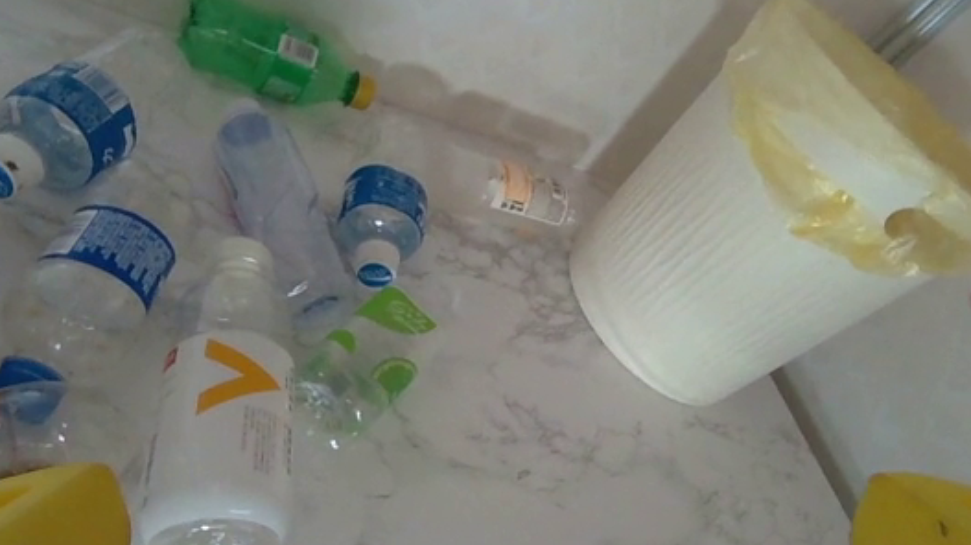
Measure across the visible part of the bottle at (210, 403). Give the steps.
True span ≈ 6.1 cm
Opposite edges: (161, 403), (292, 405)
Span in pixels = sqrt((292 - 161)^2 + (405 - 403)^2) = 131 px
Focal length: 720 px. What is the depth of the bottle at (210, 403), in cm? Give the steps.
Depth = focal length * true span / span in pixels = 720 * 6.1 / 131 = 33.5 cm
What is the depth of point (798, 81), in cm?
49.7
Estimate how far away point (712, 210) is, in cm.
56.7
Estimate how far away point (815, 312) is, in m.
0.573
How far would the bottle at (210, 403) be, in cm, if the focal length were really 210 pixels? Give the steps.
Depth = focal length * true span / span in pixels = 210 * 6.1 / 131 = 9.8 cm
